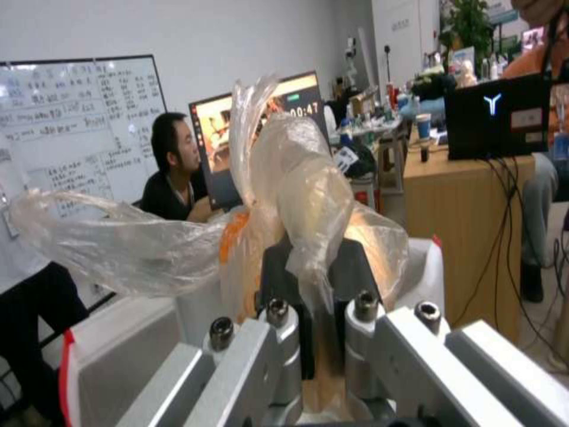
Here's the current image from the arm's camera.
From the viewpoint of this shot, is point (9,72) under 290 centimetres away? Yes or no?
yes

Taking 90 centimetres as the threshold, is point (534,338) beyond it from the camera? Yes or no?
yes

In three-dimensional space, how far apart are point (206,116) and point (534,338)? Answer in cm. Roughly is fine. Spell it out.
one hundred seventy-three centimetres

